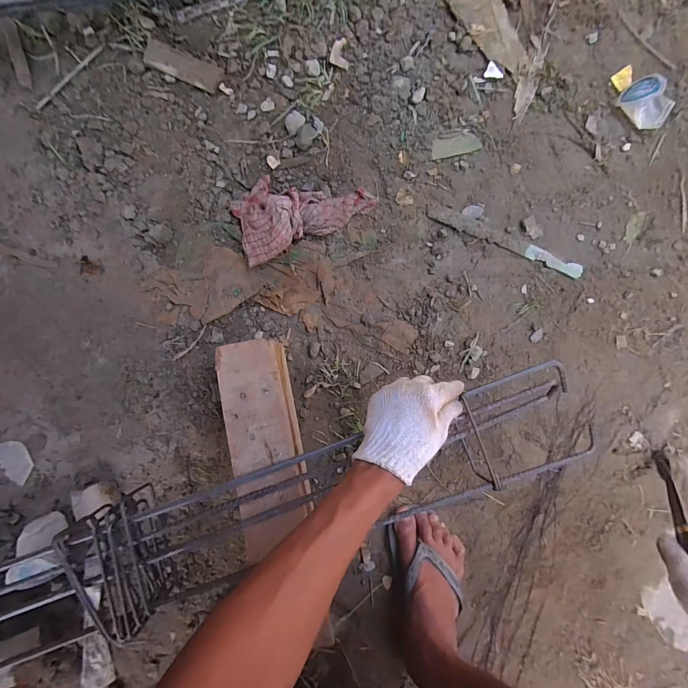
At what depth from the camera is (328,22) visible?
2.117 ft

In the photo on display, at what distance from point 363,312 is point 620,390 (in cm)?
48.2

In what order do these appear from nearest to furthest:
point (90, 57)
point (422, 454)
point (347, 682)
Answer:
1. point (422, 454)
2. point (347, 682)
3. point (90, 57)

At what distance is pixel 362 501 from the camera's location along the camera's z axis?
346 millimetres

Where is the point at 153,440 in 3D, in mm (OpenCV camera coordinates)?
(-325, 165, 586)

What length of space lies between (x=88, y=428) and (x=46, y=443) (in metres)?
0.07

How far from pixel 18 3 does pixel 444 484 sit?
104.2 cm

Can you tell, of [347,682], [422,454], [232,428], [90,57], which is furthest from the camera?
[90,57]

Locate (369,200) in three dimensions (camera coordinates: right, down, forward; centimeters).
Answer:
(4.6, -26.3, 62.9)

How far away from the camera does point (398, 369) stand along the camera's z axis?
2.029 feet

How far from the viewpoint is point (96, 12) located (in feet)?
2.06

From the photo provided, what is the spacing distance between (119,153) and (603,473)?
1.02m

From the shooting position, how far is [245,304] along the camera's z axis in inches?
23.83

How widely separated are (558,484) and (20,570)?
83.2cm

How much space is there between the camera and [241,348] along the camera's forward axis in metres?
0.46

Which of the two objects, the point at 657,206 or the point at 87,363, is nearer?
the point at 87,363

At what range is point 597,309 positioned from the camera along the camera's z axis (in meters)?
0.64

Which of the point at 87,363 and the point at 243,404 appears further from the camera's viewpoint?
the point at 87,363

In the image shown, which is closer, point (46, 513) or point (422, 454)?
point (422, 454)

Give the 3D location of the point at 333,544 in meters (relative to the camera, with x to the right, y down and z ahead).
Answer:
(-0.010, 0.185, 0.318)

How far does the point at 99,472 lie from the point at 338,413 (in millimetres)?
413

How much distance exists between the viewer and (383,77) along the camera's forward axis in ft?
2.10

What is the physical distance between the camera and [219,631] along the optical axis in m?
0.26
